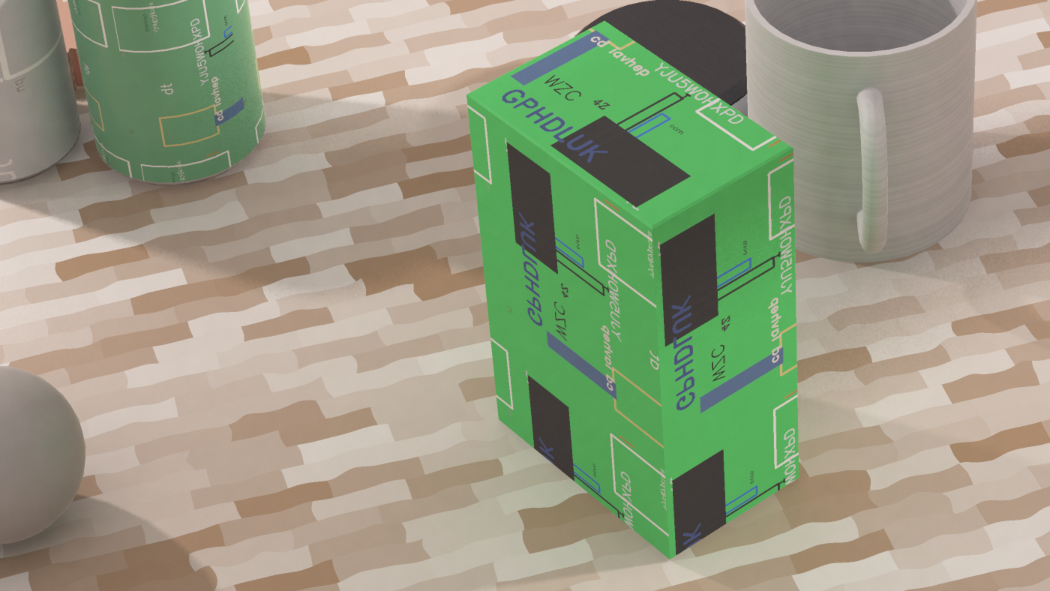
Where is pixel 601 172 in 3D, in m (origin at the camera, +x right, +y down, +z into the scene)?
(0.026, -0.042, 1.121)

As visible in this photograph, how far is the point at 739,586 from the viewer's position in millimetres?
1189

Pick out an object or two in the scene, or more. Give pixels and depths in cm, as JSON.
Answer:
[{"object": "box", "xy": [639, 283], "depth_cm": 112.2}]

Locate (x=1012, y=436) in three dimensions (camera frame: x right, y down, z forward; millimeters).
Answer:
(185, 54, 1239)

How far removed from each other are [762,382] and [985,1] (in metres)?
0.334

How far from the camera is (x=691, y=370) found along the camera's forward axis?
1.151 metres

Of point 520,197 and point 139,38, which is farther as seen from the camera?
point 139,38

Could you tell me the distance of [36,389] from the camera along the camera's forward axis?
1206mm

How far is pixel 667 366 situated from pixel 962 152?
0.748 feet

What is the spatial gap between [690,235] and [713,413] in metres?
0.088

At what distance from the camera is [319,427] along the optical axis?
1268mm

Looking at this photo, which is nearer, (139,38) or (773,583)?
(773,583)

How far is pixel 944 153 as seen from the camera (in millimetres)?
1299

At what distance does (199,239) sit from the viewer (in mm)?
1360

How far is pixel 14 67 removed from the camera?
4.451 ft

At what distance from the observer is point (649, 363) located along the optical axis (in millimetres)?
1142

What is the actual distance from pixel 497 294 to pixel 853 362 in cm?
15.4

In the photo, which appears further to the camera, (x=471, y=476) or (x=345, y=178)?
(x=345, y=178)
